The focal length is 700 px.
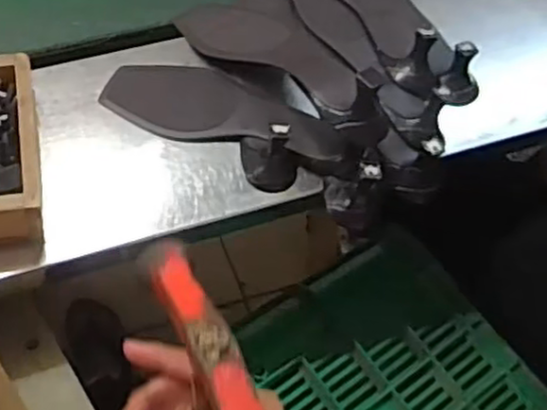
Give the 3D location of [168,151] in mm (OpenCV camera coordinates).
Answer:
(-96, -48, 613)

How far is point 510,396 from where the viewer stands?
841 millimetres

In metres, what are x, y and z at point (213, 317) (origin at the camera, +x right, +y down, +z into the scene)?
(-0.035, 0.058, 0.376)

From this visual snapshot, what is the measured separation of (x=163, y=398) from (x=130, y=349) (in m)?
0.035

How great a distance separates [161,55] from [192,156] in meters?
0.122

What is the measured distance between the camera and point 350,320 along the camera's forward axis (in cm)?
82.3

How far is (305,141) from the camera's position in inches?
24.63

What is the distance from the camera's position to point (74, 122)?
607 millimetres

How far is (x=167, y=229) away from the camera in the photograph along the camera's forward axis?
59.2 centimetres

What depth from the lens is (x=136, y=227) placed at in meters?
0.588

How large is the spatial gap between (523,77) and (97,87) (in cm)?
43.1

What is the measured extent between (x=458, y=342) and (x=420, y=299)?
0.057m

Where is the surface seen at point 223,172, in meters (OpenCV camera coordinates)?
(-0.047, -0.030, 0.616)

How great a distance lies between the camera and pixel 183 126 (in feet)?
2.056

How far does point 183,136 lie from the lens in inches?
24.46

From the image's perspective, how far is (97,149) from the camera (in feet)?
1.977
